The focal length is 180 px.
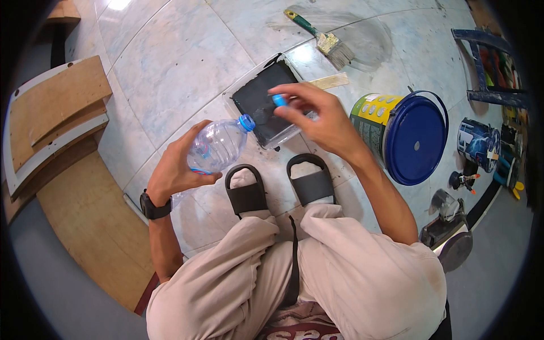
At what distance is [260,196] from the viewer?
48.0 cm

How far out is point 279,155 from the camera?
0.466 m

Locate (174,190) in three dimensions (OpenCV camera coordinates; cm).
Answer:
(-16.9, 3.9, 27.1)

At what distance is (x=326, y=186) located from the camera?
1.501 feet

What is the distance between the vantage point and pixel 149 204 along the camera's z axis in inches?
9.81

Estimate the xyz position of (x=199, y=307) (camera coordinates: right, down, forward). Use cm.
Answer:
(-7.9, 15.4, 13.7)

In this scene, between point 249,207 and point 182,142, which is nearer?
point 182,142

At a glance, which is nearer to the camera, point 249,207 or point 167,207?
point 167,207

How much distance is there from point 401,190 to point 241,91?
0.609 m

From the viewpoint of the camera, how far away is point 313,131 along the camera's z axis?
9.39 inches

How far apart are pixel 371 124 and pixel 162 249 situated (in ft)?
1.629

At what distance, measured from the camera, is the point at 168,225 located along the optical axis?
292 millimetres

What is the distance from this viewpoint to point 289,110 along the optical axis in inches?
9.76

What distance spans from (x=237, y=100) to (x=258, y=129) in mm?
88

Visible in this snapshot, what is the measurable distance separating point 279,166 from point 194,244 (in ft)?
1.559

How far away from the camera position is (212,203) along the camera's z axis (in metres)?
0.539

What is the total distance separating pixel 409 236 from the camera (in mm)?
228

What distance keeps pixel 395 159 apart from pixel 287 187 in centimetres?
31.3

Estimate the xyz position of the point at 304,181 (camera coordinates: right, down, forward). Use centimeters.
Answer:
(8.7, 3.4, 45.3)

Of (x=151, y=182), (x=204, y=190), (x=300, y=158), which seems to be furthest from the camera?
(x=204, y=190)

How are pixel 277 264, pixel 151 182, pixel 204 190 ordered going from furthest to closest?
pixel 204 190 > pixel 277 264 > pixel 151 182

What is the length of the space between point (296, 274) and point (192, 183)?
275mm
